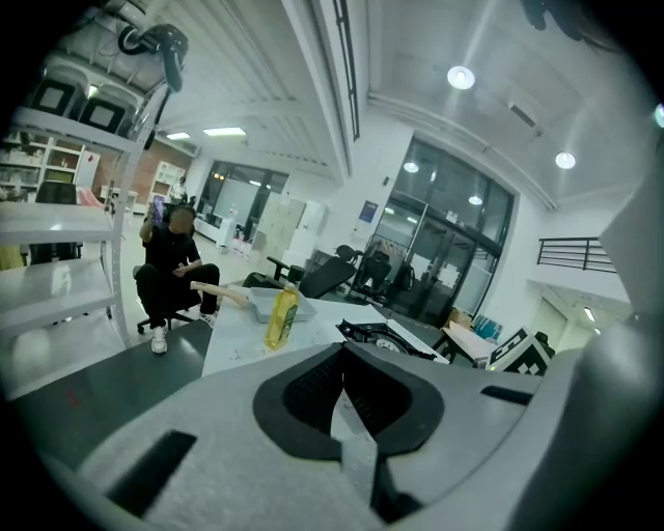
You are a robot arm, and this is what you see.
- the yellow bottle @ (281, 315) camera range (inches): 12.4
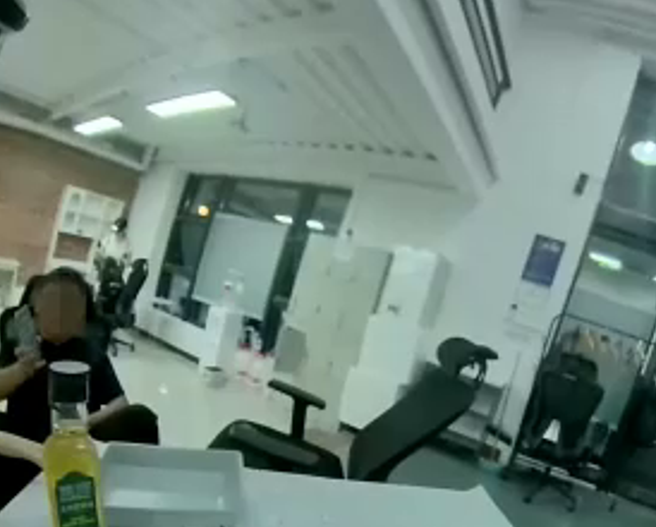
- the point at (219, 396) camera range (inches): 145.8
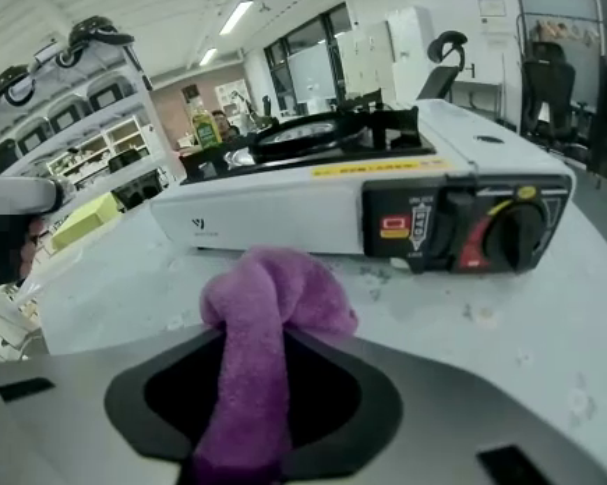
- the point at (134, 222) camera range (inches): 13.1
